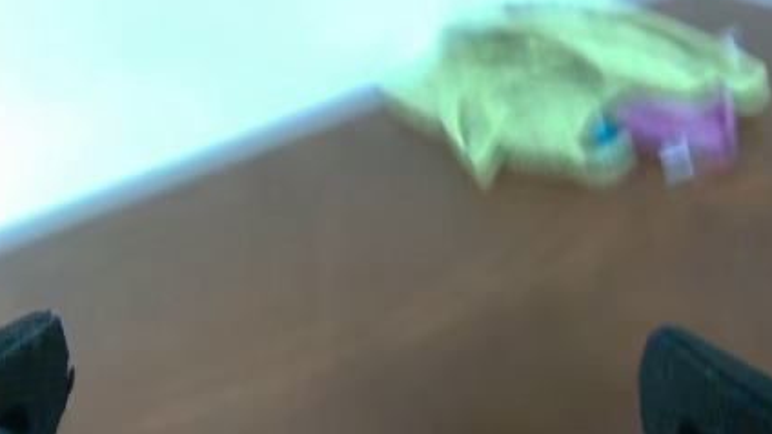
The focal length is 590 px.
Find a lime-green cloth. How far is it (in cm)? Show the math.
Pixel: (530, 70)
Edge pixels: (388, 95), (769, 95)
Span in the image = 769 - 388 = 381 px
Real span ≈ 33.7 cm
Distance = focal length * real span / span in the image = 590 * 33.7 / 381 = 52.2 cm
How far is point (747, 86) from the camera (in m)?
0.437
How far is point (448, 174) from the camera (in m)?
0.504
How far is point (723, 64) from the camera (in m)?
0.444
